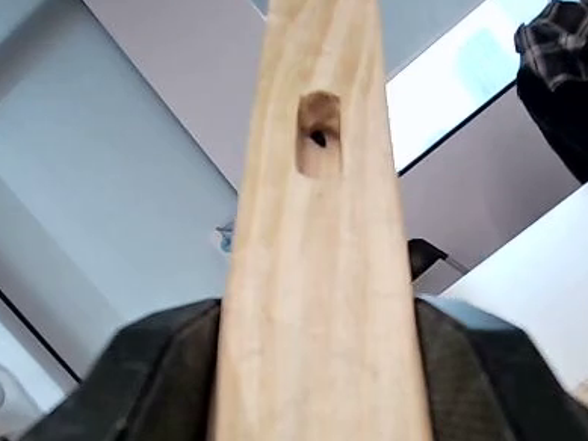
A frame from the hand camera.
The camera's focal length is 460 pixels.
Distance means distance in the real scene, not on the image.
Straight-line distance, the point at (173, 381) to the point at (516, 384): 4.8 cm.
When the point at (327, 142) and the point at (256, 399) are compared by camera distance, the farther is the point at (327, 142).
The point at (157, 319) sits 7.7 cm from the camera.
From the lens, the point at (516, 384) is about 5.8 cm away.
